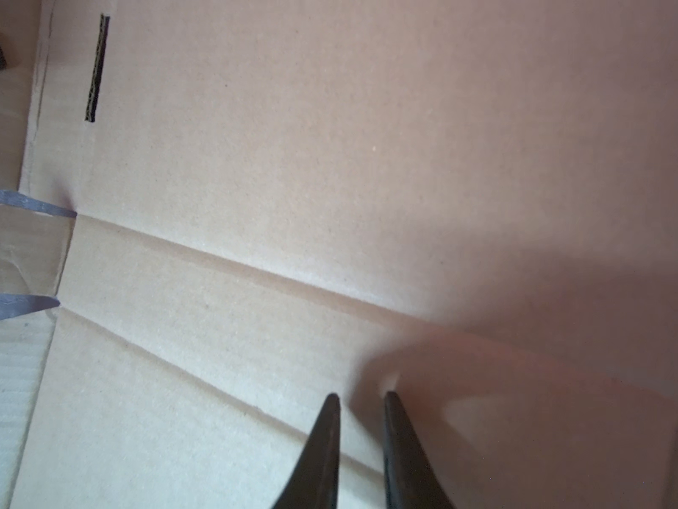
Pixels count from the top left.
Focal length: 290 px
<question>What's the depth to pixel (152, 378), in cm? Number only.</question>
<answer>14.2</answer>
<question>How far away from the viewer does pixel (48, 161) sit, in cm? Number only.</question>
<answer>19.5</answer>
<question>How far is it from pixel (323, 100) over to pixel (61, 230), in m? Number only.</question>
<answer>0.177</answer>
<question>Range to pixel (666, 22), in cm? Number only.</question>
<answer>7.6</answer>
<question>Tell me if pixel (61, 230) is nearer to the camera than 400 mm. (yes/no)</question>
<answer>yes</answer>
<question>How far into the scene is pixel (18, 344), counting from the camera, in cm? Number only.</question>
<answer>19.0</answer>
